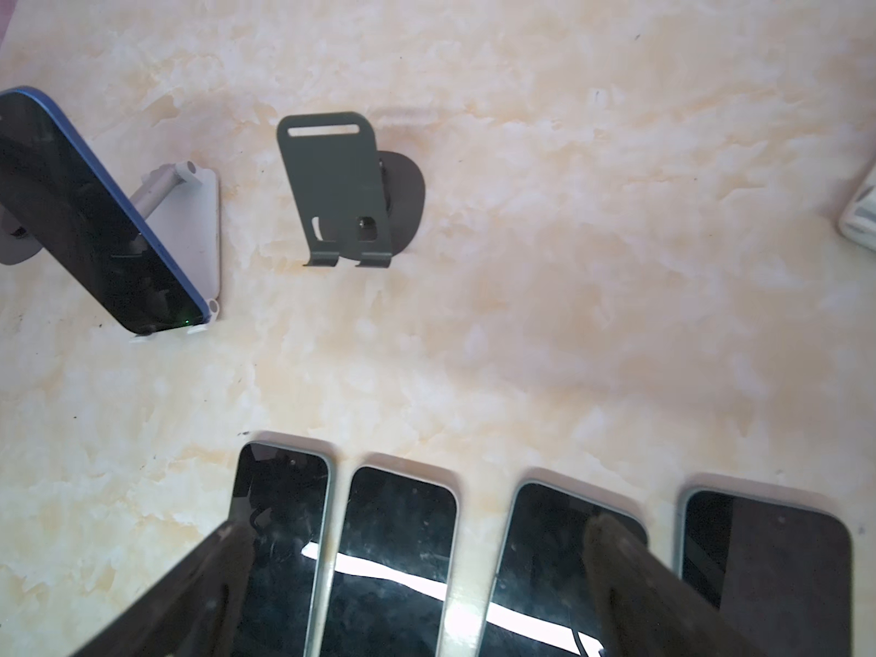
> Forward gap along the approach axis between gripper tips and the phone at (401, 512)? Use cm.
9.3 centimeters
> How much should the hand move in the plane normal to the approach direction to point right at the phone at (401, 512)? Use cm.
Left: 0.6 centimeters and down: 10.6 centimeters
